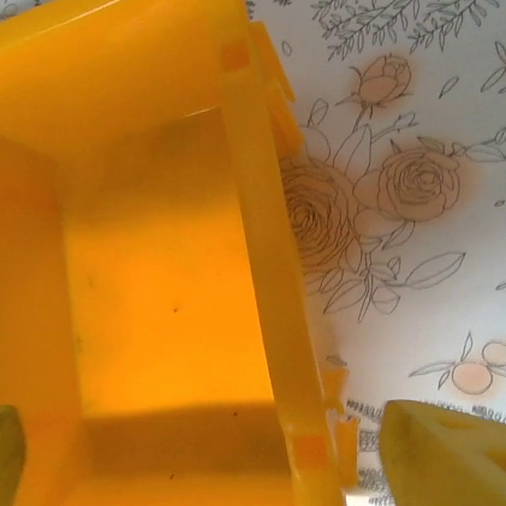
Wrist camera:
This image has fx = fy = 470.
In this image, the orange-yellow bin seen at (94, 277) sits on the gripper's left.
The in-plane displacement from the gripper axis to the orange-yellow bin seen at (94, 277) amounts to 4 centimeters left and 3 centimeters down.
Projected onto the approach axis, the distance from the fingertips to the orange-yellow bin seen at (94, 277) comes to 11 centimeters.
